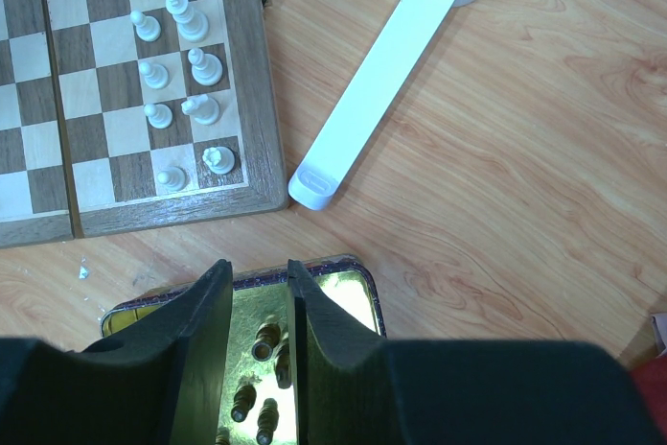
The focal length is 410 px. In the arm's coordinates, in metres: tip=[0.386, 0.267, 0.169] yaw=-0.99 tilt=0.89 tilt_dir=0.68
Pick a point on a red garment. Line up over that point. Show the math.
Red garment: pixel (658, 376)
Going straight down, the gripper lands at: (290, 248)
Gap right in the picture ≈ 0.224 m
Gap up in the picture ≈ -0.073 m
Picture right, in the arm's axes = (cos(yaw), sin(yaw)) = (cos(-0.99), sin(-0.99)) = (0.549, -0.836)
Picture up, in the arm's axes = (-sin(yaw), cos(yaw)) = (0.836, 0.549)
Move = gap right * picture right + gap up * picture up = 0.224 * (0.549, -0.836) + (-0.073) * (0.836, 0.549) = (0.062, -0.227) m
Goal = tip + move = (0.386, 0.267) + (0.062, -0.227) = (0.448, 0.040) m
Distance to move = sqrt(0.062^2 + (-0.227)^2) = 0.235 m
Lined up already (within 0.02 m)? 0.235 >= 0.02, so no
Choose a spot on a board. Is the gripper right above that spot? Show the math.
Board: pixel (122, 151)
Going straight down, the gripper lands at: (290, 248)
Gap right in the picture ≈ -0.111 m
Gap up in the picture ≈ 0.066 m
Picture right, in the arm's axes = (cos(yaw), sin(yaw)) = (cos(-0.99), sin(-0.99)) = (0.549, -0.836)
Picture up, in the arm's axes = (-sin(yaw), cos(yaw)) = (0.836, 0.549)
Move = gap right * picture right + gap up * picture up = -0.111 * (0.549, -0.836) + 0.066 * (0.836, 0.549) = (-0.006, 0.129) m
Goal = tip + move = (0.386, 0.267) + (-0.006, 0.129) = (0.380, 0.396) m
Distance to move = sqrt((-0.006)^2 + 0.129^2) = 0.129 m
Lined up (within 0.02 m)? 0.129 >= 0.02, so no
